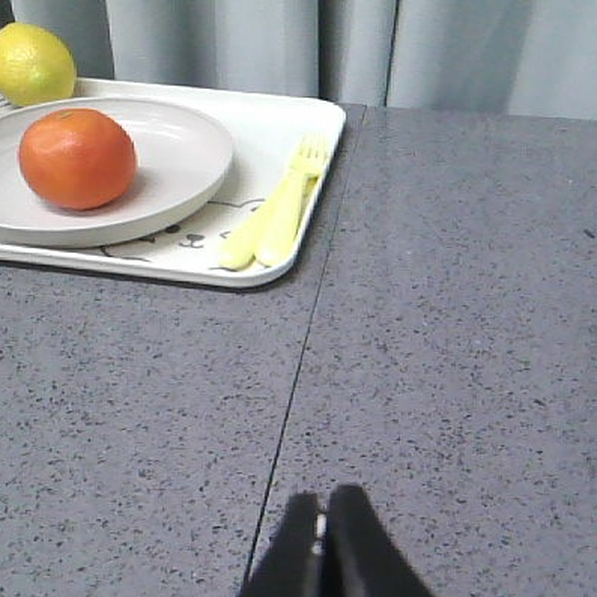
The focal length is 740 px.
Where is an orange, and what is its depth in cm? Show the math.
Pixel: (77, 154)
Opposite edges: (77, 109), (77, 209)
Apparent size = 209 - 109 = 100 px
Physical size ≈ 6.4 cm
Distance from the camera = focal length · physical size / apparent size = 740 · 6.4 / 100 = 47.4 cm
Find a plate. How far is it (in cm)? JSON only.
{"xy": [184, 149], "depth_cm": 57.5}
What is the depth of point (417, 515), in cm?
31.7
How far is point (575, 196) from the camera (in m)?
0.540
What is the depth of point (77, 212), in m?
0.498
